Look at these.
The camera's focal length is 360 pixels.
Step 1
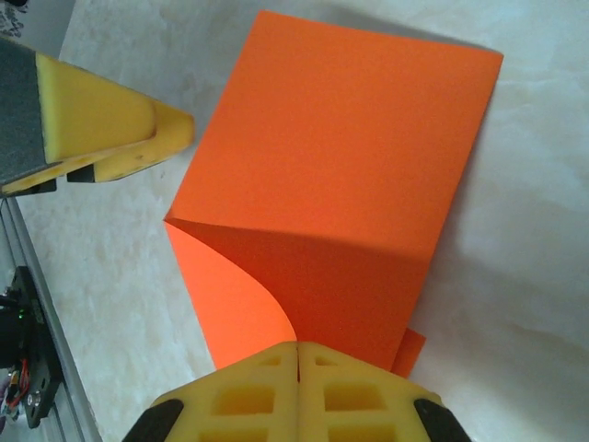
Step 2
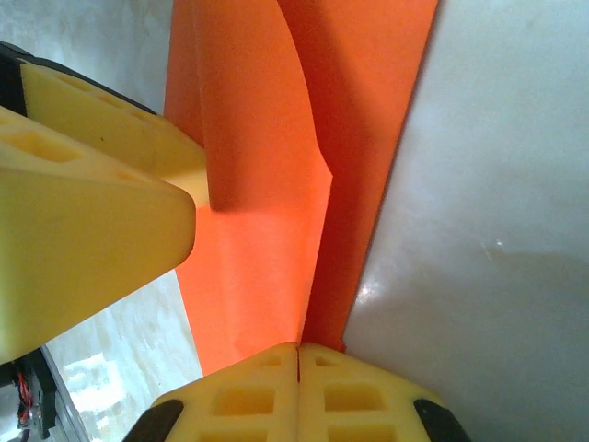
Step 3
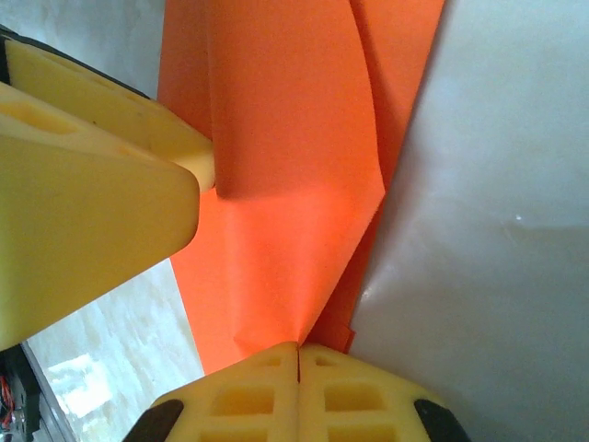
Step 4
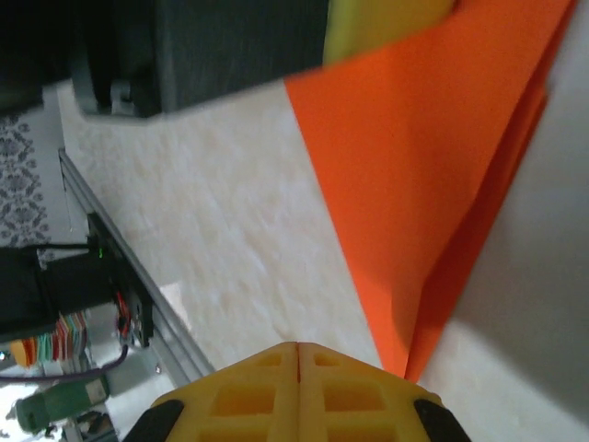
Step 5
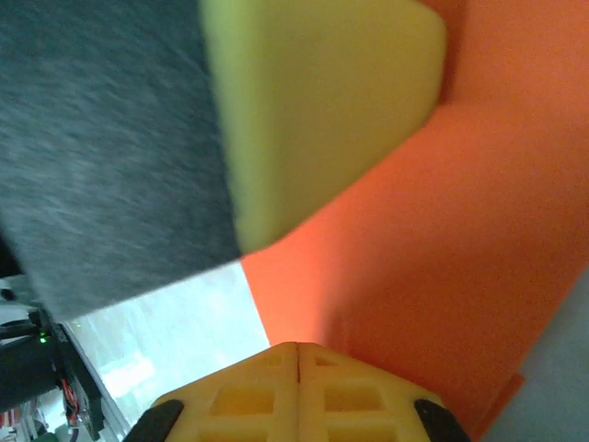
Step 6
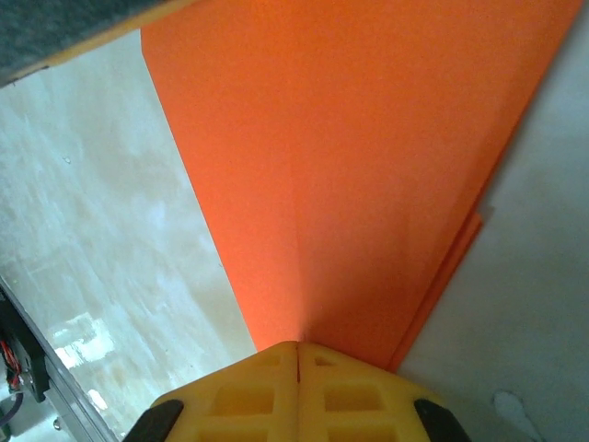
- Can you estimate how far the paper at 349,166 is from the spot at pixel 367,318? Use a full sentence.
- Taking depth into account, the spot at pixel 367,318 and the paper at 349,166 are 3.2 cm apart.
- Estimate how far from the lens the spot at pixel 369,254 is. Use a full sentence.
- The camera depth at the spot at pixel 369,254 is 7.2 cm.
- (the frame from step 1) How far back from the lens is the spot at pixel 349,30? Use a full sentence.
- The picture puts the spot at pixel 349,30 at a depth of 14.5 cm.
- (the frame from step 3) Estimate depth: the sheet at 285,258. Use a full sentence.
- Looking through the camera, the sheet at 285,258 is about 9.1 cm away.
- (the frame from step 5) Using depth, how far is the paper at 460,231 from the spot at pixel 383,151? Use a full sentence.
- The vector from the paper at 460,231 to the spot at pixel 383,151 has a length of 2.4 cm.
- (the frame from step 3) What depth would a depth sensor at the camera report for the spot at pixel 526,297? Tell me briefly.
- The depth of the spot at pixel 526,297 is 6.0 cm.
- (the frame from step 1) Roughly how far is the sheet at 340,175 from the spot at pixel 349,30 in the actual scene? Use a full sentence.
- Between the sheet at 340,175 and the spot at pixel 349,30, the distance is 6.2 cm.
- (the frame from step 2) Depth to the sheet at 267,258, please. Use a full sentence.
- The picture puts the sheet at 267,258 at a depth of 9.6 cm.
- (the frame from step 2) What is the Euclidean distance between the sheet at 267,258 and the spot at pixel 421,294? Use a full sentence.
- Measured in 3D, the distance from the sheet at 267,258 to the spot at pixel 421,294 is 4.1 cm.
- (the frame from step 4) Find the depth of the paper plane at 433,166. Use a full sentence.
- From the lens, the paper plane at 433,166 is about 9.6 cm away.
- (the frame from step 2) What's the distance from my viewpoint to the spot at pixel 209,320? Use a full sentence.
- Relative to the camera, the spot at pixel 209,320 sits at a depth of 12.3 cm.
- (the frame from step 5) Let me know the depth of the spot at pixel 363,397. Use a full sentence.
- Relative to the camera, the spot at pixel 363,397 sits at a depth of 7.2 cm.
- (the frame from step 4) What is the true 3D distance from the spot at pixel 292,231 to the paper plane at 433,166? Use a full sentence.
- Measured point to point, the spot at pixel 292,231 and the paper plane at 433,166 are 6.9 cm apart.
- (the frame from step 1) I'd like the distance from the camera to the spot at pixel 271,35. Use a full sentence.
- The estimated depth of the spot at pixel 271,35 from the camera is 15.2 cm.
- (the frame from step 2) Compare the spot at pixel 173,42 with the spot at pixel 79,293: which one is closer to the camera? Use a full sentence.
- Checking the spot at pixel 173,42 against the spot at pixel 79,293, the one with less depth is the spot at pixel 79,293.
